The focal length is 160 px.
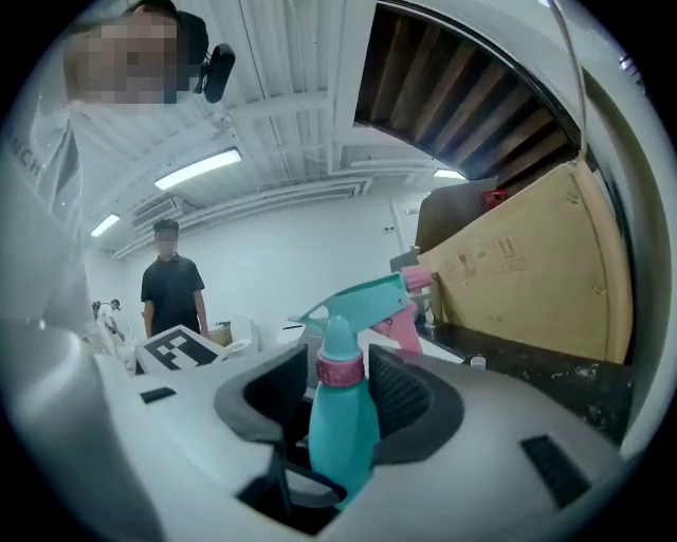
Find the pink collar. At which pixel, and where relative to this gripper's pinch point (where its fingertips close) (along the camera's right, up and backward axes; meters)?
(341,367), offset (0.009, -0.011, 0.013)

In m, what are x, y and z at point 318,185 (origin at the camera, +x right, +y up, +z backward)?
(-0.276, 1.185, -2.124)

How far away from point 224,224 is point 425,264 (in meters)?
3.022

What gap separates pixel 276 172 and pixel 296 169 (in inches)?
11.65

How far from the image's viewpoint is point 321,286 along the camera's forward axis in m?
2.403

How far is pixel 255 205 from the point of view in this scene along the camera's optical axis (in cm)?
227.7

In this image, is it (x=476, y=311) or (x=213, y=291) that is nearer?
(x=476, y=311)

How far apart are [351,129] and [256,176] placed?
147.6 centimetres

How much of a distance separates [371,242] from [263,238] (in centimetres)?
173.0

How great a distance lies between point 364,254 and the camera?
2.487 m

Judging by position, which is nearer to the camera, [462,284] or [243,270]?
[462,284]

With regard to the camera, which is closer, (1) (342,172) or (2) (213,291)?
(1) (342,172)

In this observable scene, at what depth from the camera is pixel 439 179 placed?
257.4 cm

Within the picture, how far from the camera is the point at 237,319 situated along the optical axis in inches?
81.53

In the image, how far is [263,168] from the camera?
74.94 inches

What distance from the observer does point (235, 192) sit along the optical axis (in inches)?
85.36

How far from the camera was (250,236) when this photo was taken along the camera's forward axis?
2390mm

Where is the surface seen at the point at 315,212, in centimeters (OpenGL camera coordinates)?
(-36.5, 91.6, -249.3)
